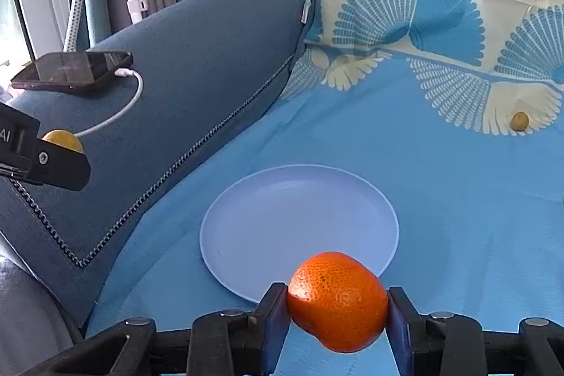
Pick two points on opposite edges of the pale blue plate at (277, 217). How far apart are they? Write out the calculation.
True span ≈ 19.2 cm
Edges: (201, 248), (392, 207)
Apparent span = √((392 − 201)² + (248 − 207)²) = 195 px
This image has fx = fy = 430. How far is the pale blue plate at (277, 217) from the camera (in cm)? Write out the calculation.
Distance = focal length × true span / apparent span = 430 × 19.2 / 195 = 42.3 cm
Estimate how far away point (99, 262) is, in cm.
36.4
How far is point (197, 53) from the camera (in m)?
0.49
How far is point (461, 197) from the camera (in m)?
0.48
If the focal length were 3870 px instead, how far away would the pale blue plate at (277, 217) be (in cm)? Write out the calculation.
Distance = focal length × true span / apparent span = 3870 × 19.2 / 195 = 381.0 cm
